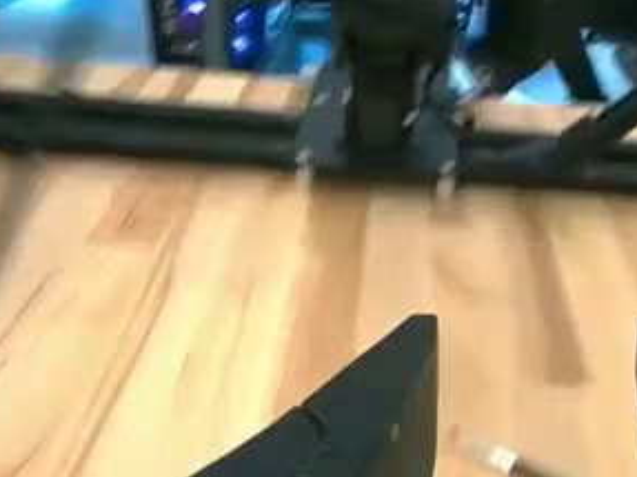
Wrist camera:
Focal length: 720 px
1. Report the depth value at the spot at pixel (178,34).
Options: 49 inches | 93 inches
93 inches
2. Estimate the distance from the camera to the spot at pixel (143,376).
Options: 34 inches | 161 inches | 16 inches | 74 inches
16 inches
3. Which is nearest the camera out of the spot at pixel (223,61) and the spot at pixel (265,316)?
Options: the spot at pixel (223,61) | the spot at pixel (265,316)
the spot at pixel (265,316)
4. Depth reading at the spot at pixel (25,387)?
Options: 33 inches | 15 inches | 71 inches | 154 inches
15 inches
5. The spot at pixel (247,415) — depth?
Options: 6 inches | 9 inches | 4 inches | 15 inches
15 inches
